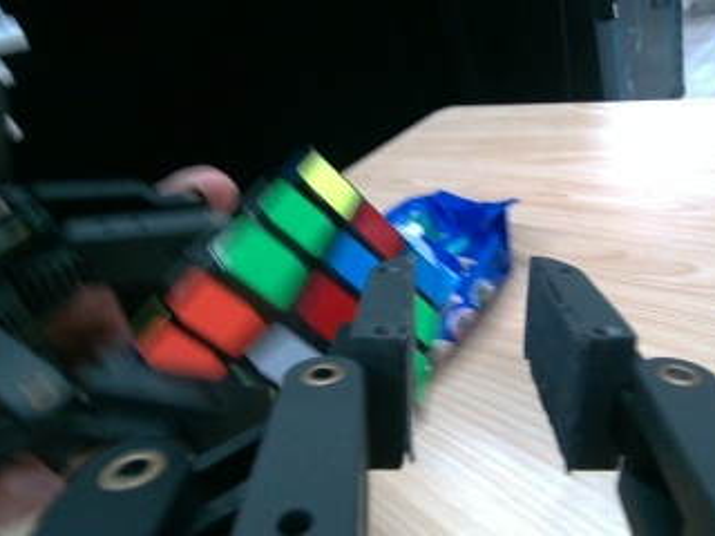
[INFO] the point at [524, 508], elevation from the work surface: 0 centimeters
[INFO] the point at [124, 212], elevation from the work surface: 16 centimeters
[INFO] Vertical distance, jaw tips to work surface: 13 centimeters
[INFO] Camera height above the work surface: 20 centimeters
